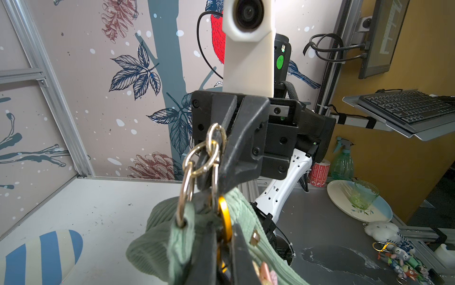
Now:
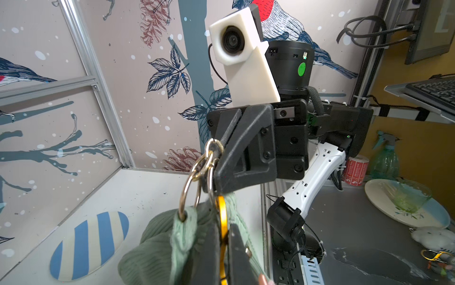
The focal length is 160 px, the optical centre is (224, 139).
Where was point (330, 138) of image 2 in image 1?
[298, 144]
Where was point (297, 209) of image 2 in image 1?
[269, 214]
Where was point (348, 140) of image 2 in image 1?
[314, 146]
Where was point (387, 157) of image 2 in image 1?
[344, 160]
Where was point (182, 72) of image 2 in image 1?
[151, 72]
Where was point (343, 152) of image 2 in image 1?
[310, 158]
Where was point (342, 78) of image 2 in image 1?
[307, 88]
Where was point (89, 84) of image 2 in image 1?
[33, 78]
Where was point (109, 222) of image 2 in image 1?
[57, 244]
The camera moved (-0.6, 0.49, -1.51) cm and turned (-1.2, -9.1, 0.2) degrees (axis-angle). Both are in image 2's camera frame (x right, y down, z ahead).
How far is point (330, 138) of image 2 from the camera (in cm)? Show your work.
Same point in image 1: (298, 144)
Lens distortion: small
Corrected for the turn = (298, 144) rotated by (1.2, 9.1, -0.2) degrees = (332, 141)
Parallax in y = 141 - 138 = 3 px, too small to triangulate
Depth by eye ≈ 39.7 cm
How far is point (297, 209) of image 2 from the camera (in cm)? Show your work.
Same point in image 1: (269, 214)
Lens distortion: small, but non-square pixels can throw off triangulation
Depth by eye ≈ 39.4 cm
